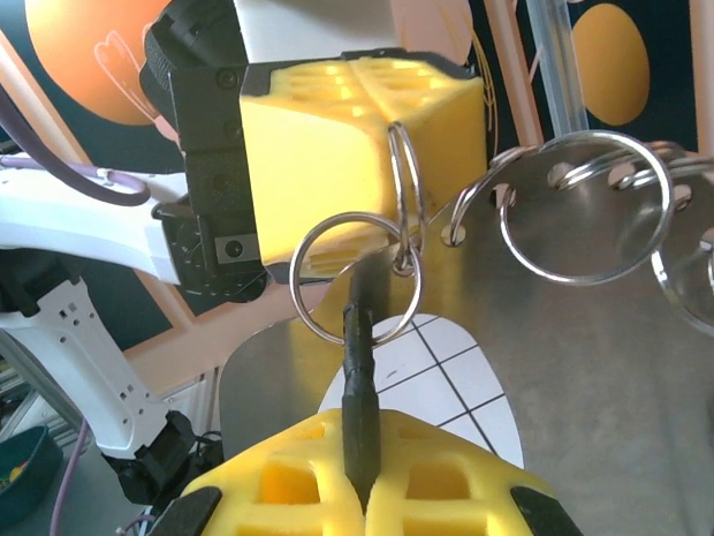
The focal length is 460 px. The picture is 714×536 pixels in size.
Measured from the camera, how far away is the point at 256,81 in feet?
0.332

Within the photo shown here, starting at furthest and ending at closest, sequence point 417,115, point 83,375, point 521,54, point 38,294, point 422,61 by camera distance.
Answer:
1. point 521,54
2. point 83,375
3. point 38,294
4. point 422,61
5. point 417,115

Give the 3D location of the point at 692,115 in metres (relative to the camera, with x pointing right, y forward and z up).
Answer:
(0.431, 0.582, 0.195)

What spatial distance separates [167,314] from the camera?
79.7cm

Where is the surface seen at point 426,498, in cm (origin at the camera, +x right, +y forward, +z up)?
(1.1, 7.1, -3.6)

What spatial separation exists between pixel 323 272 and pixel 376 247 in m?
0.019

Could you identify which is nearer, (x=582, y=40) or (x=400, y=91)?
(x=400, y=91)

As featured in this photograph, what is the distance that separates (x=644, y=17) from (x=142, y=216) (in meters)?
0.658

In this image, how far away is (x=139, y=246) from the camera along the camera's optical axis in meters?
0.274

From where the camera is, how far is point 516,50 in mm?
750

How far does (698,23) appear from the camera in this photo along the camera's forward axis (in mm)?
524

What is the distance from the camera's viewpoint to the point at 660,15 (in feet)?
1.848

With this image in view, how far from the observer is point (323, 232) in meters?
0.080

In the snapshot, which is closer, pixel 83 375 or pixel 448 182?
pixel 448 182

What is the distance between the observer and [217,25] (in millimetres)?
201

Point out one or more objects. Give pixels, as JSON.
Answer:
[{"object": "split ring", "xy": [401, 181]}]

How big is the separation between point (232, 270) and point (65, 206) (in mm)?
198

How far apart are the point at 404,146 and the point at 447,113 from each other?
0.049ft
